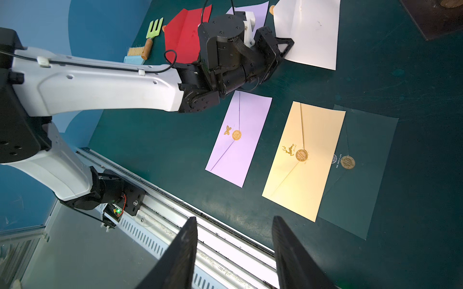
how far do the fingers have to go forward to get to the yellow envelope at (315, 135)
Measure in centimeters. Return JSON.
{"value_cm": 25.9}
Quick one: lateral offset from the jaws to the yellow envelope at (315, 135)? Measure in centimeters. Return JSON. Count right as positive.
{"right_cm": 18.1}
